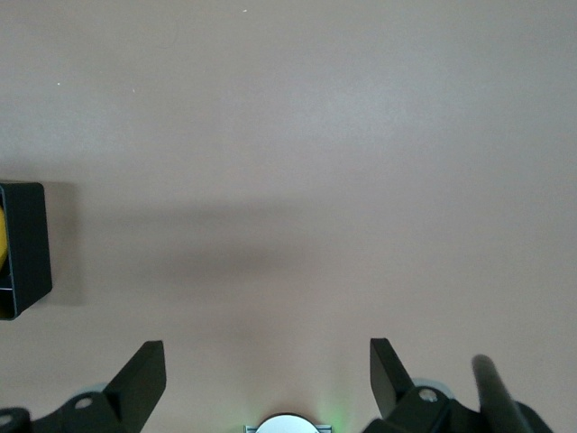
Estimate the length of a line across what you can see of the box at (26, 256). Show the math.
Physical size ≈ 22.9 cm
Edge pixels: (26, 182), (26, 308)
Size in pixels = 308 − 182 = 126 px
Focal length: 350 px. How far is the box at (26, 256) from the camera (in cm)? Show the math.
Distance from the camera = focal length × physical size / size in pixels = 350 × 22.9 / 126 = 63.6 cm
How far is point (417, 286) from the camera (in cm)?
67.4
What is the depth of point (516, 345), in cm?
68.9
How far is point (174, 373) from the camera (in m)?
0.736
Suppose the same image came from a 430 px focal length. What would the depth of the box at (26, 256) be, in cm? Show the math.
Distance from the camera = focal length × physical size / size in pixels = 430 × 22.9 / 126 = 78.2 cm
